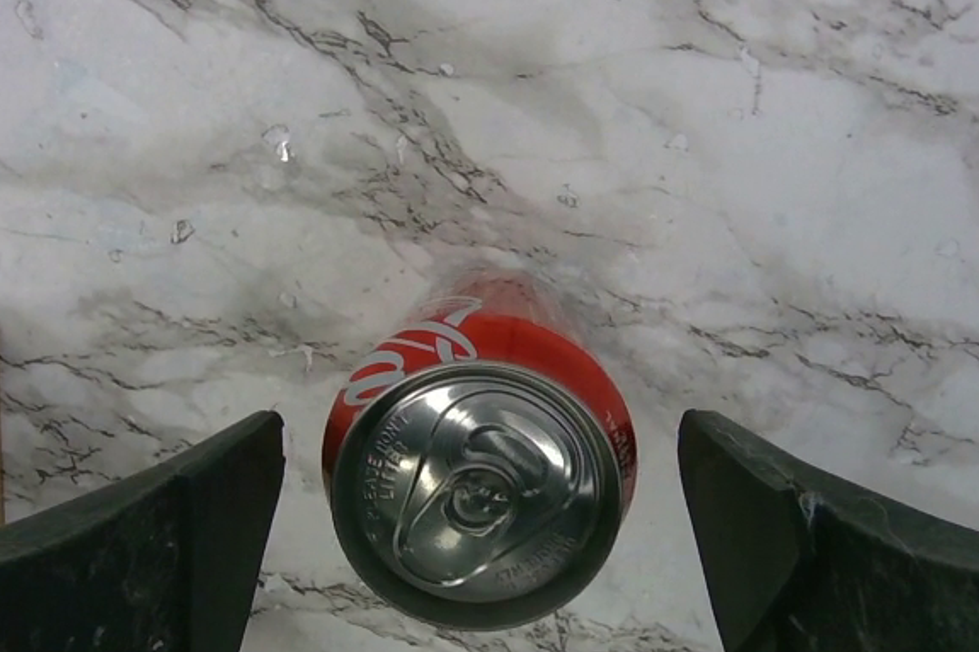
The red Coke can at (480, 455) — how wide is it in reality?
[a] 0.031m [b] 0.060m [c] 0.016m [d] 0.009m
[b]
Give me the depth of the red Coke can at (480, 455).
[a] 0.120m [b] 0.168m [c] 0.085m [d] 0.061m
[a]
